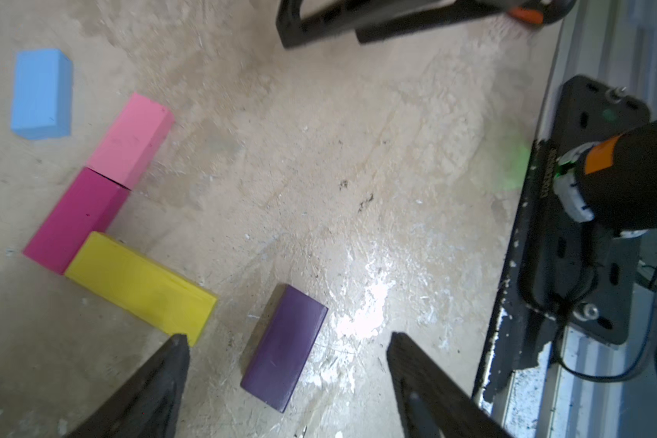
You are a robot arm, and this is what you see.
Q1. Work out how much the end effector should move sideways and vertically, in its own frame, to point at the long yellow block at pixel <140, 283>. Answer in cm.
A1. You'd move 9.3 cm to the left and 2.5 cm down.

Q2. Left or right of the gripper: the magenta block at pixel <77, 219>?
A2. Left.

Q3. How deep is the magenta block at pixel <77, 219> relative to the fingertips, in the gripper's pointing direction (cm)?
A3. Around 8.0 cm forward.

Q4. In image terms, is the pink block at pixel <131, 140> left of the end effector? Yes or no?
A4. Yes.

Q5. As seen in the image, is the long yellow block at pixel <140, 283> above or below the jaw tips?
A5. The long yellow block at pixel <140, 283> appears above the jaw tips in the image.

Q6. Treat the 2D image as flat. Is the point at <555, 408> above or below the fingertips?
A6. In the 2D image, the point at <555, 408> is below the fingertips.

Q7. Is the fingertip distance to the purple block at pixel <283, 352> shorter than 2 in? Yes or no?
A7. No.

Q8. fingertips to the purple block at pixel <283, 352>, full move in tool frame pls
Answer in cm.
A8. Using the gripper's own axes, the move from the fingertips to the purple block at pixel <283, 352> is 0.6 cm to the left, 5.7 cm down and 3.8 cm forward.

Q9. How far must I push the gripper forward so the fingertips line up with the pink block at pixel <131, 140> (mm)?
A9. Around 116 mm to go.

